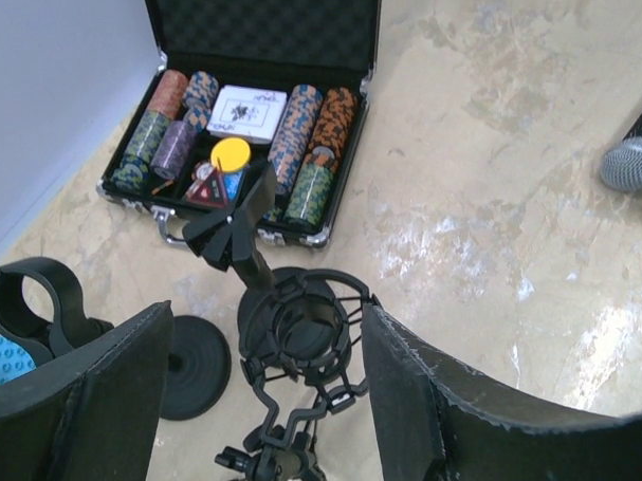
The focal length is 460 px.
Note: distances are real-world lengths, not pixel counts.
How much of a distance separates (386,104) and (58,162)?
453 mm

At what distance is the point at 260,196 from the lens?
0.30 meters

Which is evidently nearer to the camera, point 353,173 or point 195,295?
point 195,295

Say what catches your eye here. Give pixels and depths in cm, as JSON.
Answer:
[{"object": "black shock mount", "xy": [301, 332], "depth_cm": 29.7}]

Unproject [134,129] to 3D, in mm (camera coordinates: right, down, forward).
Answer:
(-244, -145, 577)

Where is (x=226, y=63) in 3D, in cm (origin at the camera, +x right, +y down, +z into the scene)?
(-12.6, -23.4, 59.4)

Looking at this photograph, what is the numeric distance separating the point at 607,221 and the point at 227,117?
447 mm

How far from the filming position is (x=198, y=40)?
594 millimetres

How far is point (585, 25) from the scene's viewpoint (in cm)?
59.0

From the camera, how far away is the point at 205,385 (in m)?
0.46

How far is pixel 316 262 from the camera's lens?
1.678 feet

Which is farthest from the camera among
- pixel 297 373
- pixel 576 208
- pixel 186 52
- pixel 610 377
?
pixel 186 52

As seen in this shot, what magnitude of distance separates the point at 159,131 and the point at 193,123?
1.74 inches

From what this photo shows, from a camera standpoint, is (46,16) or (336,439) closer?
(336,439)

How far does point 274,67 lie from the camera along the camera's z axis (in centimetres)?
57.9

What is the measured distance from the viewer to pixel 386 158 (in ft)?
1.81

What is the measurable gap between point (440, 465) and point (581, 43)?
65.2cm

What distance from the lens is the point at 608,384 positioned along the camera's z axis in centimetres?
42.9
